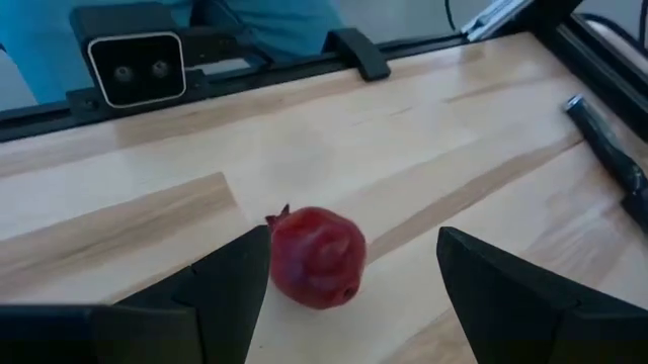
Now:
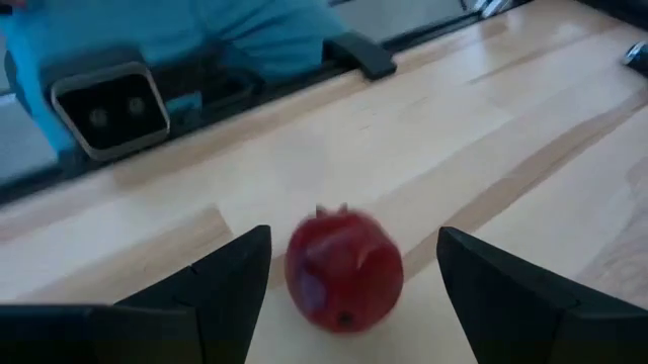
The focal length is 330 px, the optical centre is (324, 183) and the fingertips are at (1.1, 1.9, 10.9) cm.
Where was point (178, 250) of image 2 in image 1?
[184, 207]
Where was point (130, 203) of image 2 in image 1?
[139, 156]
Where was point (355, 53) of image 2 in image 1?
[356, 51]
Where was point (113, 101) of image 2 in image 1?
[141, 61]
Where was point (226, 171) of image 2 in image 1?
[230, 141]
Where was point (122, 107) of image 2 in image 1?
[147, 68]
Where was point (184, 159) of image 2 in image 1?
[193, 124]
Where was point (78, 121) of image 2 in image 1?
[103, 74]
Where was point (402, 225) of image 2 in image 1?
[370, 218]
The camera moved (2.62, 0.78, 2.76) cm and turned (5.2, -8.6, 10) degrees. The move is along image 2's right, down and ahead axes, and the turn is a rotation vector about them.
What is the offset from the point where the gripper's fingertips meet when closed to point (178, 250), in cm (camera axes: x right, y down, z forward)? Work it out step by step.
Same point in image 1: (184, 207)
Lens distortion: small
With the camera's turn undone = (184, 207) rotated by (-5.2, 8.6, -10) degrees = (246, 254)
Parallax in x = 246 - 178 = 68 px
Pixels from centre = 246 - 324 = -78 px
Depth = (focal length * move right - pixels from centre * move ahead) / parallax = (330 * 2.62 - (-78) * 2.76) / 68 = (864.6 - (-215.28)) / 68 = 1079.88 / 68 = 15.9 cm
Right of the camera = (x - centre x) * depth / focal length = (178 - 324) * 15.9 / 330 = -7.0 cm
Down from the camera = (y - centre y) * depth / focal length = (250 - 183) * 15.9 / 330 = 3.2 cm
Offset = (right, down, depth) - fingertips = (-7.0, 3.2, 15.9) - (1.1, 1.9, 10.9) = (-8.1, 1.3, 5.0) cm
Between the fingers? no
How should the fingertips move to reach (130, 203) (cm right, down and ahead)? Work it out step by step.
Same point in image 1: (139, 156)
Lens distortion: small
With the camera's turn undone = (139, 156) rotated by (-5.2, 8.6, -10) degrees = (200, 213)
Parallax in x = 200 - 130 = 70 px
Pixels from centre = 200 - 324 = -124 px
Depth = (focal length * move right - pixels from centre * move ahead) / parallax = (330 * 2.62 - (-124) * 2.76) / 70 = (864.6 - (-342.24)) / 70 = 1206.84 / 70 = 17.2 cm
Right of the camera = (x - centre x) * depth / focal length = (130 - 324) * 17.2 / 330 = -10.1 cm
Down from the camera = (y - centre y) * depth / focal length = (203 - 183) * 17.2 / 330 = 1.0 cm
Offset = (right, down, depth) - fingertips = (-10.1, 1.0, 17.2) - (1.1, 1.9, 10.9) = (-11.2, -0.9, 6.3) cm
Between the fingers? no
